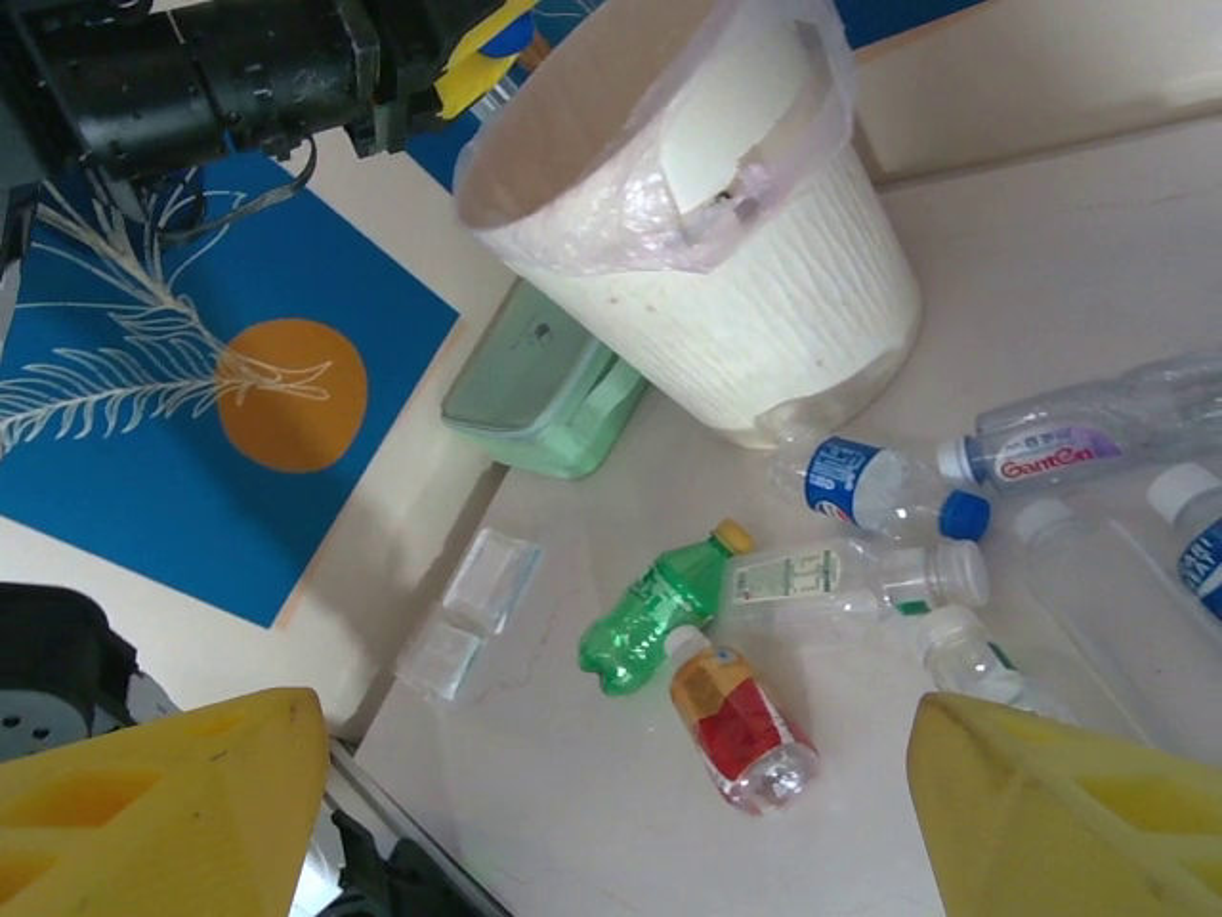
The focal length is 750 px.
A curtain drawn across the picture starting from the right side would cover which first, the blue cap at (x=965, y=514) or the red-labelled bottle at (x=760, y=763)? -> the blue cap
Sweeping across the picture rightward, which of the red-labelled bottle at (x=760, y=763) or the blue cap at (x=965, y=514) gets touched first? -> the red-labelled bottle
